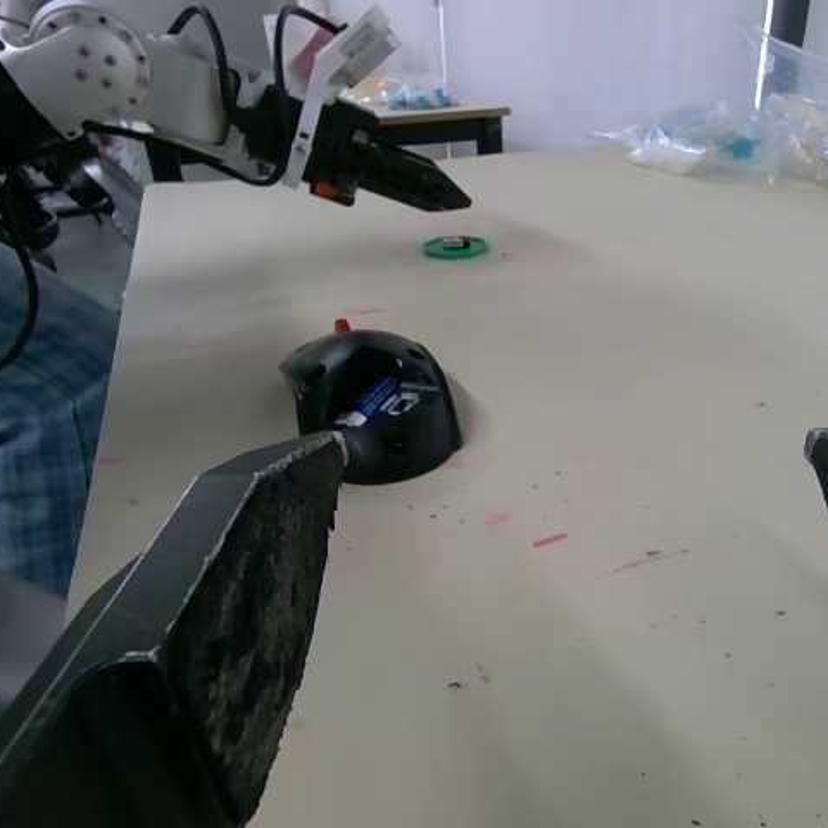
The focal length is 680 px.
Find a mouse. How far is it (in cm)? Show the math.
Location: (371, 387)
Edge pixels: (299, 424), (445, 379)
Size in pixels = √((445 - 299)² + (424 - 379)²) = 153 px
Real size ≈ 5.8 cm
Depth = focal length · real size / size in pixels = 680 · 5.8 / 153 = 25.8 cm
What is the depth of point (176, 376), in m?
0.323
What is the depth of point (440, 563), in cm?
20.7
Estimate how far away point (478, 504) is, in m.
0.232
